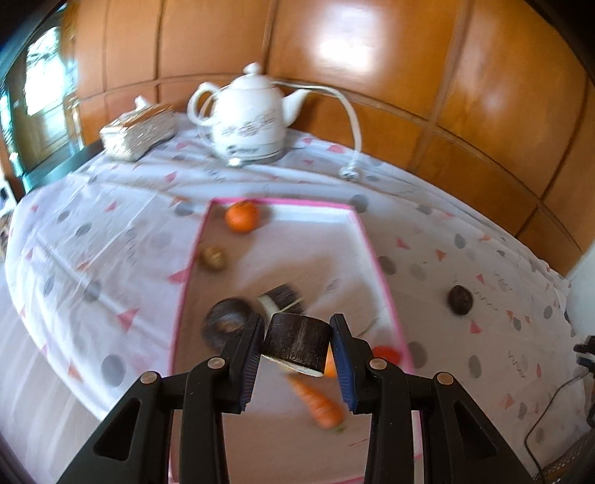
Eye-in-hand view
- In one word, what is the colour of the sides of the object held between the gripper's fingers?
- Dark
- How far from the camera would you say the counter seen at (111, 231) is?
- 0.247 m
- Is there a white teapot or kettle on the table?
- Yes, there is.
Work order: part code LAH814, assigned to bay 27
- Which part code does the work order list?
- LAH814
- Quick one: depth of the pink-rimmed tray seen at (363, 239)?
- 0.261 m
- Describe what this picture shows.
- A black two-fingered gripper works above a pink-edged tray of assorted items on a table with a patterned white cloth, with a white kettle and a tissue box near a wood-panelled wall.
